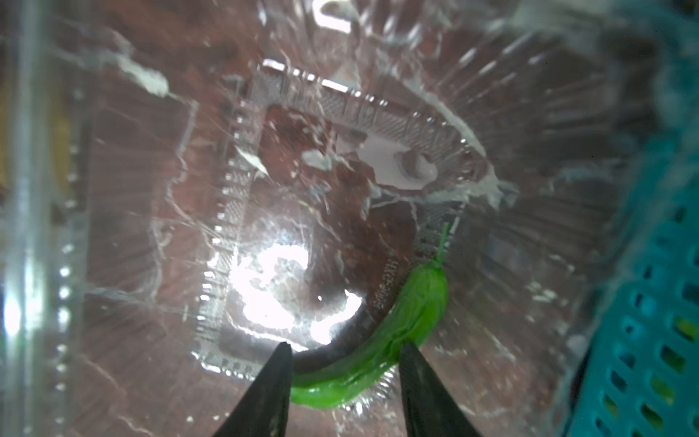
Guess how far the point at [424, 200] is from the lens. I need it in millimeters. 105
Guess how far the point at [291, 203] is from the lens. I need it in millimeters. 108
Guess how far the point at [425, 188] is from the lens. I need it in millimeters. 104
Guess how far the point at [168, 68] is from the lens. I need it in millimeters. 99
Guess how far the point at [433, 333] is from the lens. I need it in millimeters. 117
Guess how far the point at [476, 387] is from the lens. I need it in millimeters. 122
